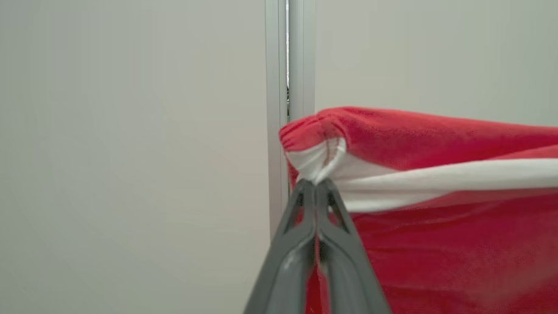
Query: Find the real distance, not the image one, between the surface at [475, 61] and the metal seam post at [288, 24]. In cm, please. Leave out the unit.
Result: 37.5
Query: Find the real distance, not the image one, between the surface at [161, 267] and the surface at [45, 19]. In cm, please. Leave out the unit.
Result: 31.5
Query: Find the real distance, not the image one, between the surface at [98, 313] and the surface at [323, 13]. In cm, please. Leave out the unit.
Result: 49.9
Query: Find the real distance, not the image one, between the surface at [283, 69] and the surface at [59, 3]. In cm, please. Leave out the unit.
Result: 25.9
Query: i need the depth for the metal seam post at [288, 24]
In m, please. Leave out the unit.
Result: 0.423
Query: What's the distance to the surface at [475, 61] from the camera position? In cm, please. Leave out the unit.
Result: 52.9
